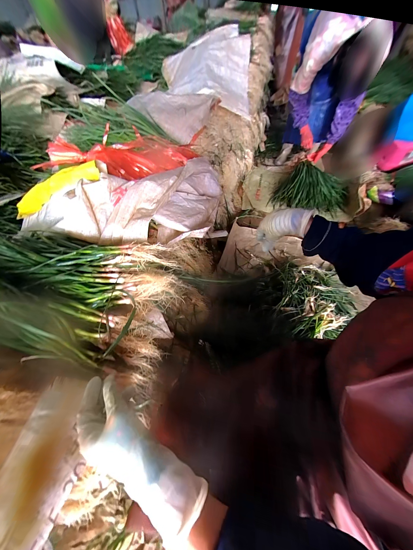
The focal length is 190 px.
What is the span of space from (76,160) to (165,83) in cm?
96.4

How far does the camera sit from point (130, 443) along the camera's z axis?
0.222 m

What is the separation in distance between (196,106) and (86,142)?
44.0 centimetres

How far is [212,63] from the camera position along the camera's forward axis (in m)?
0.832

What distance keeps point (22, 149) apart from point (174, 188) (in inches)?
31.46

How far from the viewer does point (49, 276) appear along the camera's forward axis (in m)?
0.430

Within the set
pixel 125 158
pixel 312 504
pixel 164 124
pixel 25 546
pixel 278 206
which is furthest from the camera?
pixel 278 206

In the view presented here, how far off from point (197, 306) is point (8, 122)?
114.3 centimetres

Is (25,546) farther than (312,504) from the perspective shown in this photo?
No

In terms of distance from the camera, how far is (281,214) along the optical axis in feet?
1.454

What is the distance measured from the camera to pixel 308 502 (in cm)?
28.2

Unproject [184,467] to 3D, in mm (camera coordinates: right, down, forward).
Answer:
(-26, 234, 231)

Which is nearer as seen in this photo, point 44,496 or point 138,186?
point 44,496

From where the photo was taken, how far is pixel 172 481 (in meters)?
0.207

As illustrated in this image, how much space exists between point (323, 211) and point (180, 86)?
44.20 inches

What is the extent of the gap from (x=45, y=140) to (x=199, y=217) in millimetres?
913

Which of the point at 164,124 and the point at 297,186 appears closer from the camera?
the point at 164,124

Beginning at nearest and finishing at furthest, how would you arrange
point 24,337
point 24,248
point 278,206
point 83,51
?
point 24,337 → point 24,248 → point 278,206 → point 83,51

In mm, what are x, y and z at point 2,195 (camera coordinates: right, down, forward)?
(-845, -330, 787)

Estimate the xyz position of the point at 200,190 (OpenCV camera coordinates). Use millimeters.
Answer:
(-21, -308, 691)

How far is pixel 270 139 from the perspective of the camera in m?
1.960

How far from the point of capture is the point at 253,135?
1.463 meters

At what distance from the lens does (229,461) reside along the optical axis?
33.4cm
